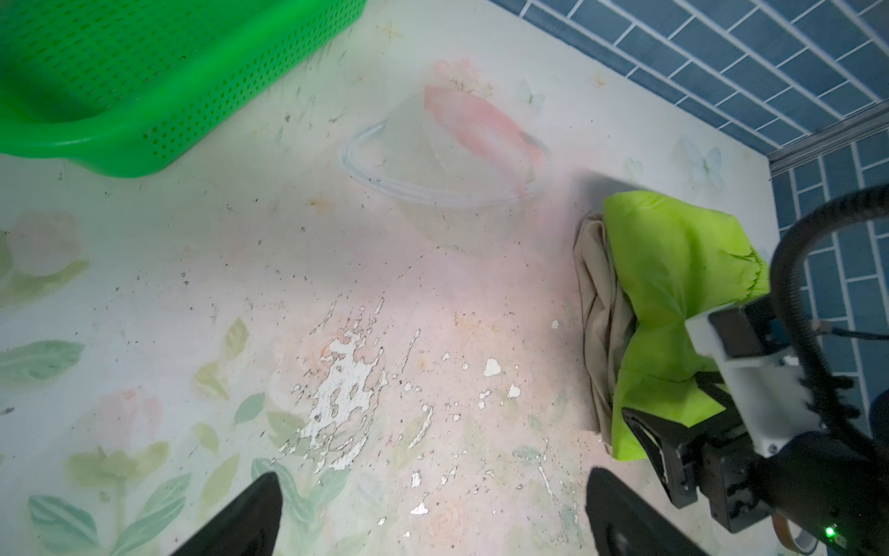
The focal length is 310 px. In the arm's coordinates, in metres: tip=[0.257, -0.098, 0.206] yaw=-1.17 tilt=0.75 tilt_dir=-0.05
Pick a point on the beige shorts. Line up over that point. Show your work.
Beige shorts: pixel (600, 308)
Where the gripper would land: (344, 406)
Gap right in the image ≈ 0.299 m
Gap up in the image ≈ 0.097 m
Image right, in the arm's axes = (cos(yaw), sin(yaw)) = (cos(-1.17), sin(-1.17)) = (0.390, -0.921)
Image up, in the arm's axes = (-sin(yaw), cos(yaw)) = (0.921, 0.390)
Move = gap right * image right + gap up * image up = 0.299 * (0.390, -0.921) + 0.097 * (0.921, 0.390) = (0.206, -0.238) m
Goal = tip + move = (0.257, -0.098) + (0.206, -0.238) = (0.463, -0.336) m
Length of the move = sqrt(0.206^2 + (-0.238)^2) = 0.315 m
Lined up before moving (within 0.02 m)? 0.315 >= 0.02, so no
